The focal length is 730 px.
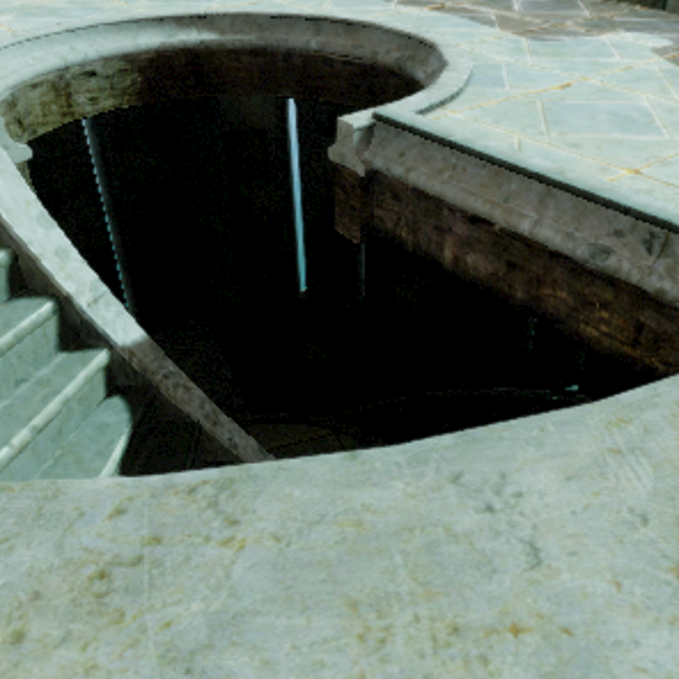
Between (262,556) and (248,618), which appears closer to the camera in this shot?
(248,618)

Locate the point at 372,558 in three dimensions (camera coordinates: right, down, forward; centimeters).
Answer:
(7, 45, 146)

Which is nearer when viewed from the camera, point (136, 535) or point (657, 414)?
point (136, 535)

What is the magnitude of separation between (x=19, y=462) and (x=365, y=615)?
2.86 metres

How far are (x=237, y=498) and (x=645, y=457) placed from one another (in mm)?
968

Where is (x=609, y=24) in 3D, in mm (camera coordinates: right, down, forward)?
(2326, -2635, 6643)

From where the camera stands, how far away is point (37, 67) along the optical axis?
6093 mm

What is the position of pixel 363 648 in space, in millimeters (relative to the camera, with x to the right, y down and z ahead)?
(45, 568, 1275)

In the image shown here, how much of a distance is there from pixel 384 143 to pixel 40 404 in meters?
2.30

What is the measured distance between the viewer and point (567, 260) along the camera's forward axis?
11.0ft

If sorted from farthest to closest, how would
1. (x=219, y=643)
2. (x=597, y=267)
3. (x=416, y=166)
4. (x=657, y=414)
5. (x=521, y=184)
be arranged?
(x=416, y=166), (x=521, y=184), (x=597, y=267), (x=657, y=414), (x=219, y=643)

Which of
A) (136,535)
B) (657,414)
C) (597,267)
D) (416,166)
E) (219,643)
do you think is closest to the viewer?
(219,643)

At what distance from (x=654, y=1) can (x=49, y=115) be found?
17.9 ft

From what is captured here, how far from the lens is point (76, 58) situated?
637cm

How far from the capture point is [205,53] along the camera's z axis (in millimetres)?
6941

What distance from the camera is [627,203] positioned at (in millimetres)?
3108

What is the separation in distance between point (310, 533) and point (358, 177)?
303 centimetres

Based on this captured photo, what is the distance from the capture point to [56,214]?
976 centimetres

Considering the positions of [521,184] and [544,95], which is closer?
[521,184]

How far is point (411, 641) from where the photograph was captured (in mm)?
1284

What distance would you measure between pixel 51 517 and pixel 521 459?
107 cm

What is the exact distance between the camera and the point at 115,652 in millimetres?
1285

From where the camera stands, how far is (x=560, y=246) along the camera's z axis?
3293 mm
